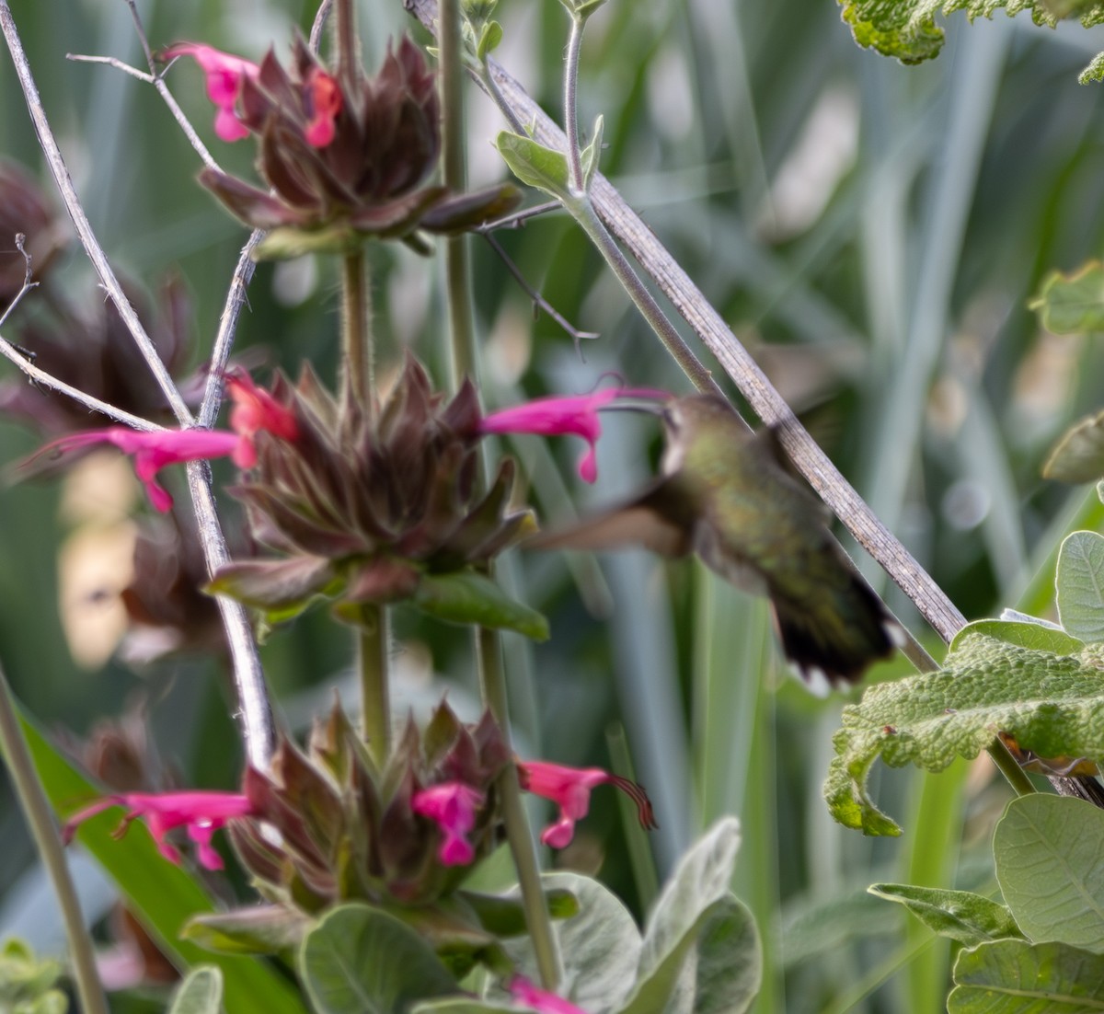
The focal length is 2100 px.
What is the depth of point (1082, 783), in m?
0.46
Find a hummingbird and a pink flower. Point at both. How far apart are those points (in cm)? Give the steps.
Hummingbird: pixel (750, 537), depth ≈ 51.1 cm
Pink flower: pixel (153, 451), depth ≈ 44.8 cm
Gap across the image ≈ 13.5 cm
Depth gap = 51.1 - 44.8 = 6.3 cm
Total distance = sqrt(gap across the image^2 + depth gap^2) = sqrt(13.5^2 + 6.3^2) = 14.9 cm
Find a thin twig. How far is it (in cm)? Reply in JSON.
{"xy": [227, 330], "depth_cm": 50.5}
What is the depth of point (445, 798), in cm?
38.9
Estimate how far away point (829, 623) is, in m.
0.50
